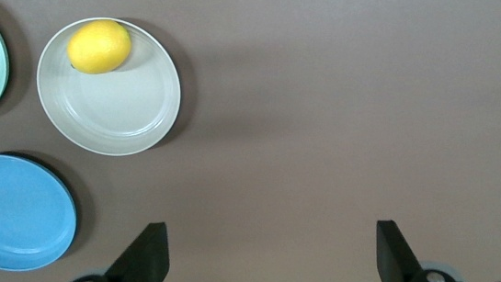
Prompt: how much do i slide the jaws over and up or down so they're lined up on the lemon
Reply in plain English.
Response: Move 23.5 cm left and 8.9 cm up to align with the lemon.

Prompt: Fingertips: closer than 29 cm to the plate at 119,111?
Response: No

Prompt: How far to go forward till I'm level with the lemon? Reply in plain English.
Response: Roughly 29.7 cm.

